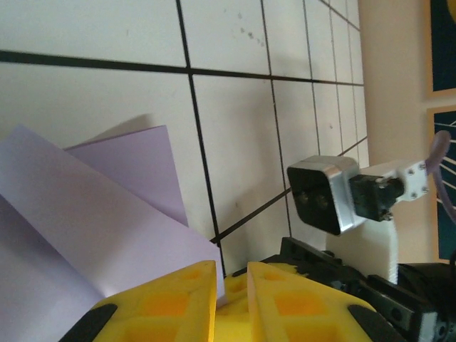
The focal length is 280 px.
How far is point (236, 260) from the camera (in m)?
0.190
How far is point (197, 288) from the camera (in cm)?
7.2
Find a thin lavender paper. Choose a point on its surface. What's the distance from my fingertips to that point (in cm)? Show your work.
Where the fingertips would meet: at (230, 275), depth: about 9.4 cm
Thin lavender paper: at (116, 239), depth: about 11.9 cm
Ahead = object depth - fingertip depth = 11.9 - 9.4 = 2.5 cm
Right of the fingertips: about -4.8 cm
Down from the fingertips: about -0.6 cm
Total distance = sqrt(ahead^2 + right^2 + down^2) = sqrt(2.5^2 + (-4.8)^2 + (-0.6)^2) = 5.4 cm
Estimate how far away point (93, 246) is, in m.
0.111
